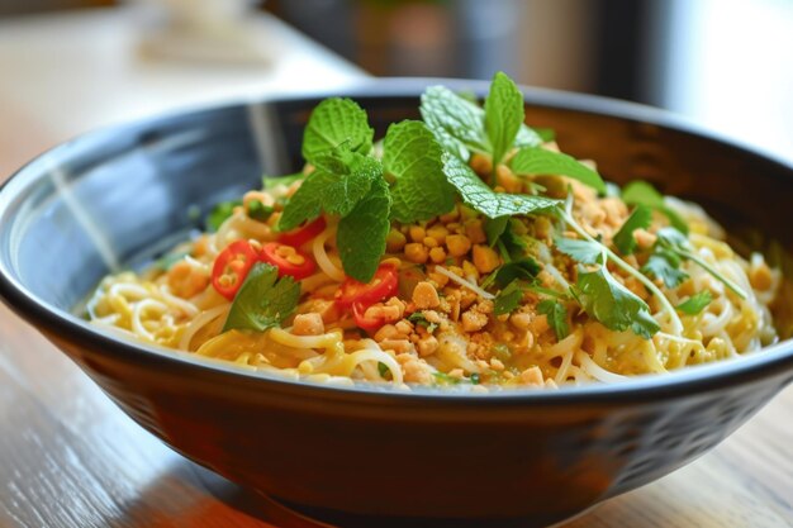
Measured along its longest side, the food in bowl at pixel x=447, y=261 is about 168 millimetres.
